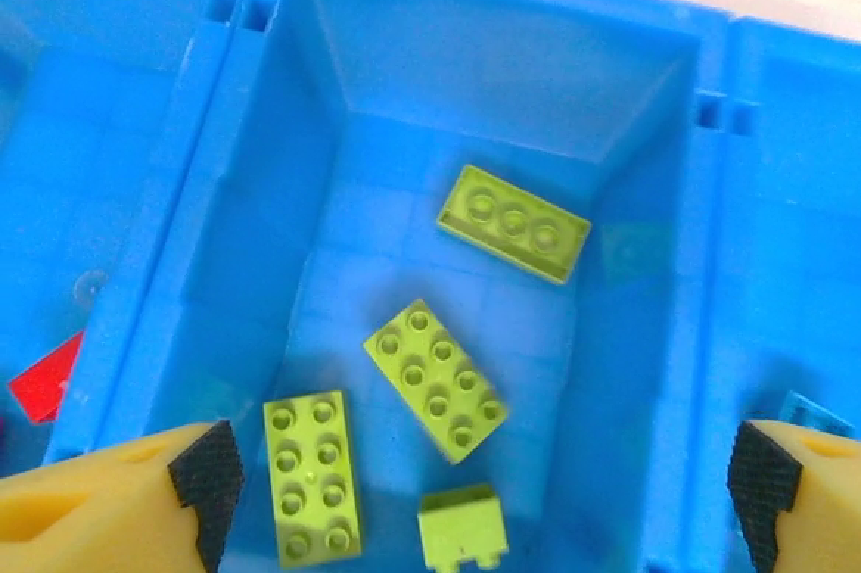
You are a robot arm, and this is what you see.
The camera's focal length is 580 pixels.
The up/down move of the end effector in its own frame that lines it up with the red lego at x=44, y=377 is 0.070 metres down.
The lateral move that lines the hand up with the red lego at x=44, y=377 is 0.164 metres to the left.
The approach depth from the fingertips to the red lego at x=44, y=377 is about 0.102 metres.
